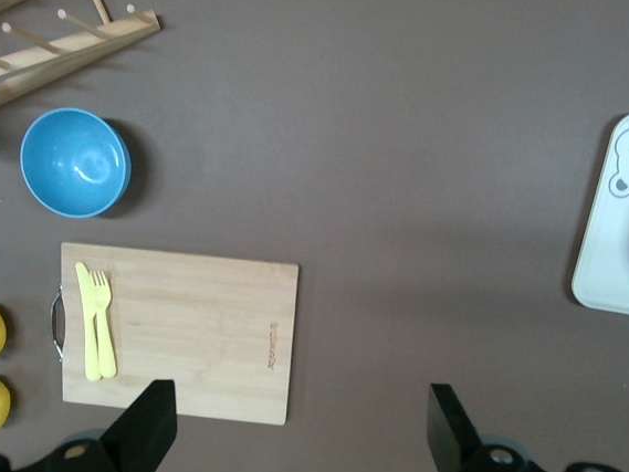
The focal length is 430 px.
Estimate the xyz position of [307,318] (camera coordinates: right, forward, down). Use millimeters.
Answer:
(-9, 608, 118)

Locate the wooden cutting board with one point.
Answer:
(194, 336)

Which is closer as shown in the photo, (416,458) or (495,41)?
(495,41)

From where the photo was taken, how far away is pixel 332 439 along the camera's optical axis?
0.629 m

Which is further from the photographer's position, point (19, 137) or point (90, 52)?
point (19, 137)

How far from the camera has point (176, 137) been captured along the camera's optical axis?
1.923 feet

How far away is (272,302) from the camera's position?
0.594 m

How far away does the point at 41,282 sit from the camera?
623 millimetres

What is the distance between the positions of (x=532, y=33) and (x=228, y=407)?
2.153 feet

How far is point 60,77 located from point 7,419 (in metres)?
0.509

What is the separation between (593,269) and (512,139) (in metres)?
0.211

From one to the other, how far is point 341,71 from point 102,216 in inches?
15.05

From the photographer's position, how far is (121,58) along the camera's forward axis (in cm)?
57.7

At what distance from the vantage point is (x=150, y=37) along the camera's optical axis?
57.2cm

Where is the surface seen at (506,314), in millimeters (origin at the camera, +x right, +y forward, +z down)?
(272, 591, 111)

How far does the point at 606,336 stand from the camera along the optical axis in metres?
0.587

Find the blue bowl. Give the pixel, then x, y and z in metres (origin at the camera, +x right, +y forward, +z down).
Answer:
(74, 161), at (-0.320, 0.582, -0.099)

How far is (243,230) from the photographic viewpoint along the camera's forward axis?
23.50 inches
